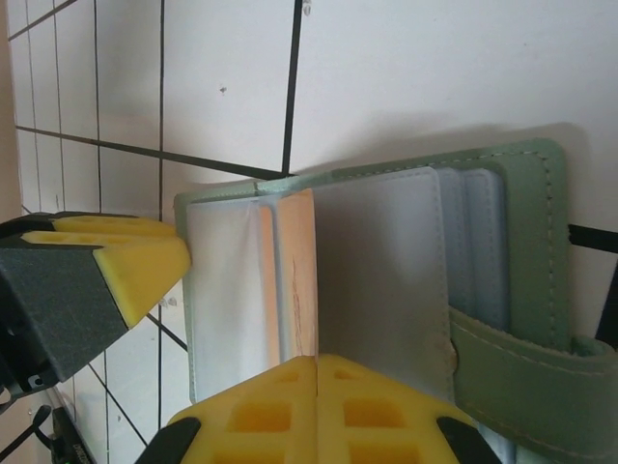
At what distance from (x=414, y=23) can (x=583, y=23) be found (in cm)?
3.8

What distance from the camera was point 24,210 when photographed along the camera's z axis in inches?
19.41

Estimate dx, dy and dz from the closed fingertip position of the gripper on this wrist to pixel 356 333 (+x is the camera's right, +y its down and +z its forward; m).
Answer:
(0.012, -0.006, 0.018)

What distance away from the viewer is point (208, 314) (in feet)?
0.588

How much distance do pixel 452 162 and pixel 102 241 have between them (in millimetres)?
138

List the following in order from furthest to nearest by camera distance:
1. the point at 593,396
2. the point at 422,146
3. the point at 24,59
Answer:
the point at 24,59
the point at 422,146
the point at 593,396

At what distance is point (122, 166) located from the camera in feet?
0.803

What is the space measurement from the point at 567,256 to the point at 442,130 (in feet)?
0.132

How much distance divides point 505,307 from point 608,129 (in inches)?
1.62

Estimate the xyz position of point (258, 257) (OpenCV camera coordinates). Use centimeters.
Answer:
(-1.9, 0.8, 14.7)

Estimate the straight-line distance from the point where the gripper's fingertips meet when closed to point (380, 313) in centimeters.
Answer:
2.5

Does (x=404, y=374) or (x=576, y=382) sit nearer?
(x=576, y=382)

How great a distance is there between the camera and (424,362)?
0.096 m

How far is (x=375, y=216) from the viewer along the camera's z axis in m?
0.104

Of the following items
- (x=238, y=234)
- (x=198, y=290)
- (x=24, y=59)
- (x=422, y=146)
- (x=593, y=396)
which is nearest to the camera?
(x=593, y=396)

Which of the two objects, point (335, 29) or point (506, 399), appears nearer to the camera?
point (506, 399)

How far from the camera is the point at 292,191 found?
5.21 inches

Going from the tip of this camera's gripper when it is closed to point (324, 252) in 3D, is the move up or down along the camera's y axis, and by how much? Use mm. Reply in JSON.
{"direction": "up", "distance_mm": 29}

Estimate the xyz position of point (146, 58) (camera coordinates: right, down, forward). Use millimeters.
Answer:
(-88, -96, 205)

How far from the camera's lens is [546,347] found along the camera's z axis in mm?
82

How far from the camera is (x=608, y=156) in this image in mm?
73

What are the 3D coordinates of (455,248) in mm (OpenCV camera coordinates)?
(35, 3, 91)

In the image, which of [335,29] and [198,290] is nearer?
[335,29]

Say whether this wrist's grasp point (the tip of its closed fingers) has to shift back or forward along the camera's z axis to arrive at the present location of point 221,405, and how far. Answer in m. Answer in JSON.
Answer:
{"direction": "back", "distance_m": 0.026}

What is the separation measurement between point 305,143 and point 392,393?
8.6cm

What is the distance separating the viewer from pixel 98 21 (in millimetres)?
249

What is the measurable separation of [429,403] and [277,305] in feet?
0.254
